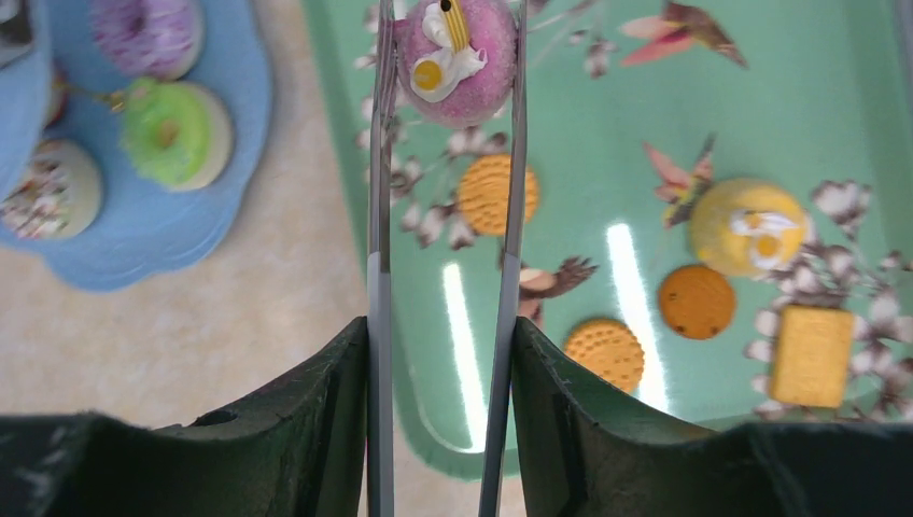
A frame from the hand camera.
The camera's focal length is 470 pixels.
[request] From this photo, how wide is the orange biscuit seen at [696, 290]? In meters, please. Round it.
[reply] 0.04
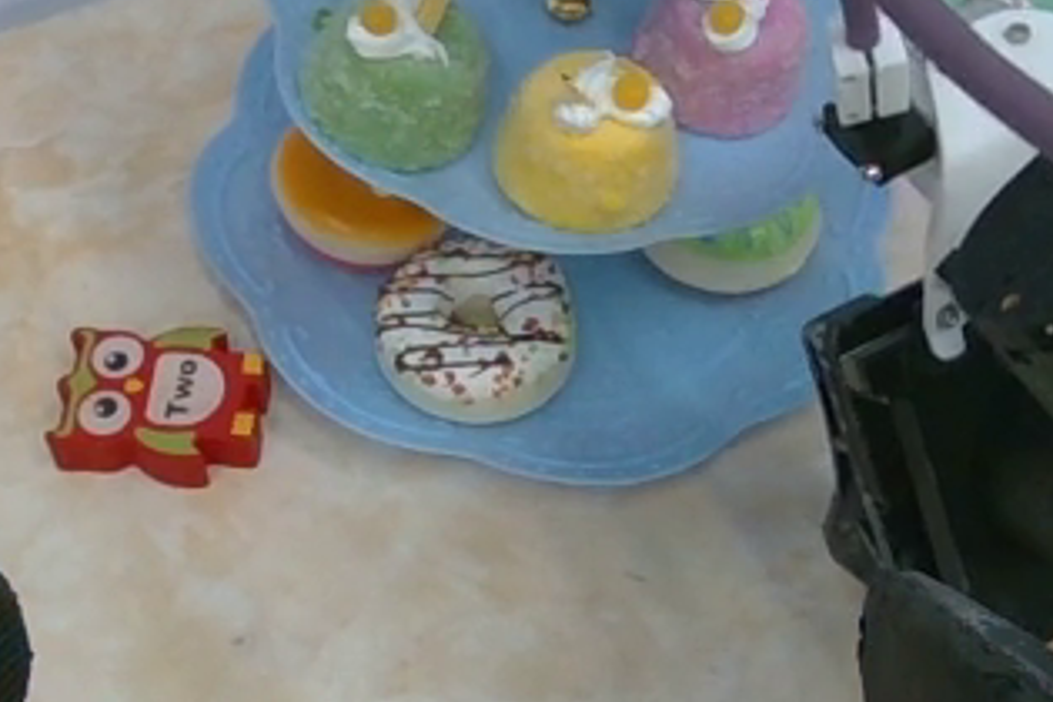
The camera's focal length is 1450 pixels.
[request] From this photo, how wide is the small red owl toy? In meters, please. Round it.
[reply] 0.07
